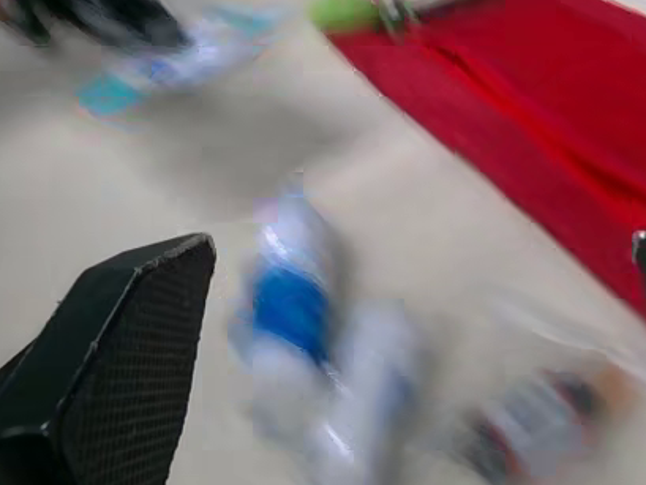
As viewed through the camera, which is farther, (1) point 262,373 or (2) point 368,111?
(2) point 368,111

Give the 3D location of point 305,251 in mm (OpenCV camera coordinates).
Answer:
(-7, 4, 252)

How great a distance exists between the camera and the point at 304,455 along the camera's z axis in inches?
8.74

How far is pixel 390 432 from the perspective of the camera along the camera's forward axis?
0.213 metres

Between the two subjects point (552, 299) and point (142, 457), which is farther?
point (552, 299)

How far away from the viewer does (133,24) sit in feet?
0.976

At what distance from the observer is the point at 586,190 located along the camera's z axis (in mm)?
287

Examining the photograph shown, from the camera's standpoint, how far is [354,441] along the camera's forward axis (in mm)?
205

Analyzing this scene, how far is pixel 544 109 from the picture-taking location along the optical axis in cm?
33.1

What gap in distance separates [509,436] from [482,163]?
0.496 ft

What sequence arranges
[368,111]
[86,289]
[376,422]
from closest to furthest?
1. [86,289]
2. [376,422]
3. [368,111]

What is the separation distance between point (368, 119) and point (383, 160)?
0.126 ft

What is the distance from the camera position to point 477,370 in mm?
236

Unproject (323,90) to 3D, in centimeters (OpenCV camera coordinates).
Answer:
(0.0, -9.3, 37.7)

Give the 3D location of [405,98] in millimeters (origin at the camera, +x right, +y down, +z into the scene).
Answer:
(48, -84, 357)

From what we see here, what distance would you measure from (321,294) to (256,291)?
26mm

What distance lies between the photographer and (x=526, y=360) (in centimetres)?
23.6

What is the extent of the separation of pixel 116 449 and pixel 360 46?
0.361 metres

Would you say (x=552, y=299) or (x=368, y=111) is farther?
(x=368, y=111)

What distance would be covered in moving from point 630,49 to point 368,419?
297mm

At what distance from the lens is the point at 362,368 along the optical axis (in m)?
0.223

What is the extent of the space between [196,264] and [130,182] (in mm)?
257

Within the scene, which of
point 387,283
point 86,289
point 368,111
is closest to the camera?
point 86,289
